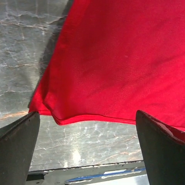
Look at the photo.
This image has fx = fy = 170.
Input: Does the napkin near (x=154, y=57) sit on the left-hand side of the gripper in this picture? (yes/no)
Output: No.
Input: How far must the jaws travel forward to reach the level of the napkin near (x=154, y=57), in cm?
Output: 3.3 centimetres.
